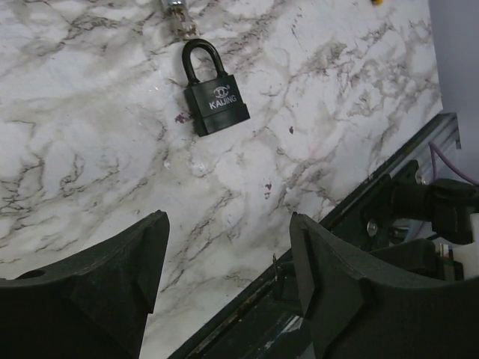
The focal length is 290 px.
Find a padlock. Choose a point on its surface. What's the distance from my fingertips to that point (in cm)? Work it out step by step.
Where the fingertips would meet: at (228, 220), depth ≈ 14.9 cm
Padlock: at (215, 97), depth ≈ 27.9 cm
Forward = object depth − fingertip depth = 27.9 − 14.9 = 13.0 cm
Right of the fingertips ≈ -1.8 cm
Down from the fingertips ≈ -10.0 cm
Straight-line distance = √(forward² + right² + down²) = √(13.0² + (-1.8)² + (-10.0)²) = 16.5 cm
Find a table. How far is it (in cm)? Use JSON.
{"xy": [90, 149], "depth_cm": 24.2}
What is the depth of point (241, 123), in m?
0.33
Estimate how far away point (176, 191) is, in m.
0.29
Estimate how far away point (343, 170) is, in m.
0.45
